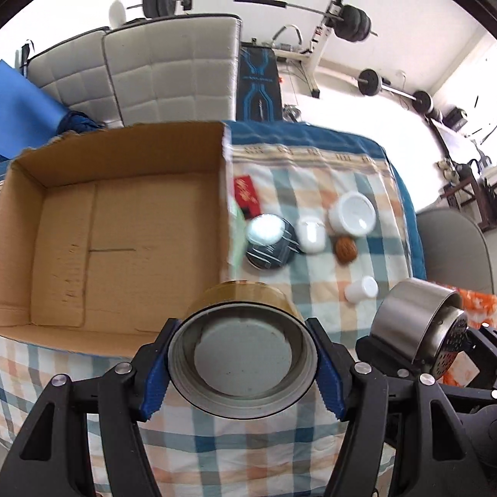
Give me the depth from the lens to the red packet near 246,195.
About 336 millimetres
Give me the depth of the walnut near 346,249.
About 320 millimetres
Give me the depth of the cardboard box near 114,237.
About 303 millimetres
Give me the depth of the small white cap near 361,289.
About 290 millimetres
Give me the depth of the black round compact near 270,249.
About 307 millimetres
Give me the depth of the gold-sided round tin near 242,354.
About 96 millimetres
